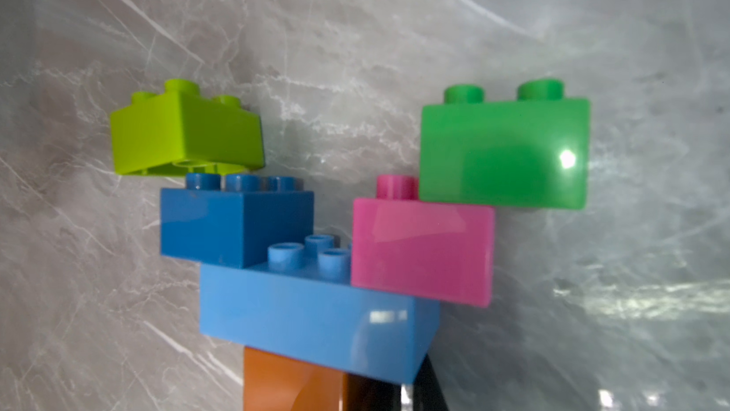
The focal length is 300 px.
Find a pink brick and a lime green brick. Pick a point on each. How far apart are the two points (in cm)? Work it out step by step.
Pink brick: at (421, 246), depth ≈ 6.4 cm
Lime green brick: at (179, 133), depth ≈ 8.9 cm
Gap in the image plane ≈ 7.6 cm
Depth gap = 8.9 − 6.4 = 2.5 cm
Straight-line distance = √(gap in the image plane² + depth gap²) = √(7.6² + 2.5²) = 8.0 cm
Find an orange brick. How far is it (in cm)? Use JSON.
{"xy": [303, 399], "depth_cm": 7.5}
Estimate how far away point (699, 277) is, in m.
0.075
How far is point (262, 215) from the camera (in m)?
0.086
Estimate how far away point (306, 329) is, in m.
0.073
